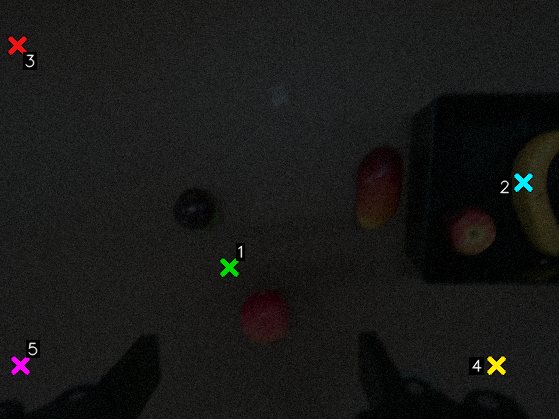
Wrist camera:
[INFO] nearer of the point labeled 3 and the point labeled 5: point labeled 3
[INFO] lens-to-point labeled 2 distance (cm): 48.1
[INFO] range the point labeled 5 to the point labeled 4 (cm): 83.7
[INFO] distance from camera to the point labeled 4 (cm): 56.8
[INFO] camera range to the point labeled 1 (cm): 55.4
